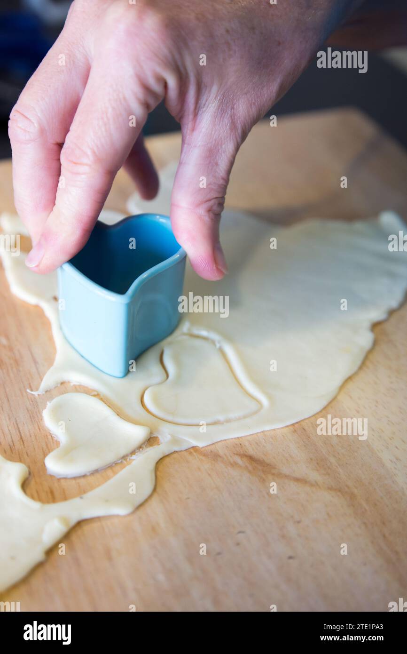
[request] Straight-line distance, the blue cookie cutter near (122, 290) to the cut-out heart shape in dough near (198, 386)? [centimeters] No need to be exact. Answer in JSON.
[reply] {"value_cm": 5}
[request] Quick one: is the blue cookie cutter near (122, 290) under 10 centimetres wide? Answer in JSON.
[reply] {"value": true}
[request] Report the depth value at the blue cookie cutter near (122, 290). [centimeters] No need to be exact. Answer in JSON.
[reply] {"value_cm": 39}
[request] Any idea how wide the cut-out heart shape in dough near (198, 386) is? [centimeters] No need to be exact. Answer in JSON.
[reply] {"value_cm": 4}
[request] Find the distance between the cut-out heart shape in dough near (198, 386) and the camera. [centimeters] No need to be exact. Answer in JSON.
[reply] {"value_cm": 37}
